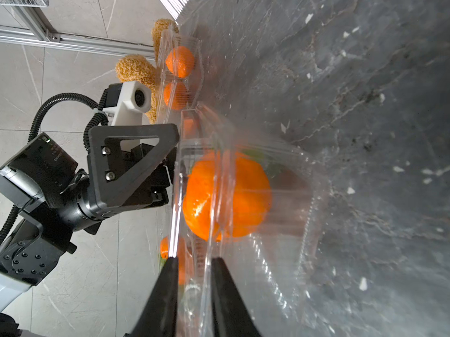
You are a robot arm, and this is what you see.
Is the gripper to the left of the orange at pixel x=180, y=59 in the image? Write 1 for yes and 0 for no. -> 0
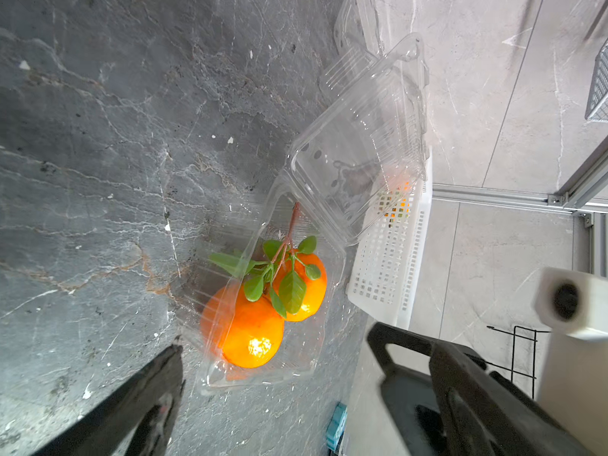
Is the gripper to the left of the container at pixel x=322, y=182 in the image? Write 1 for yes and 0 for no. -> 1
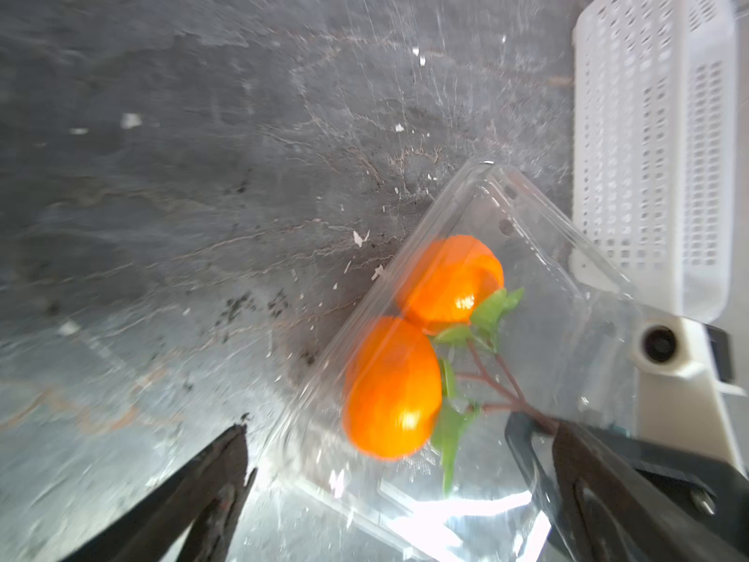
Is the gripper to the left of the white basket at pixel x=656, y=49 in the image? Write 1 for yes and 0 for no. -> 1
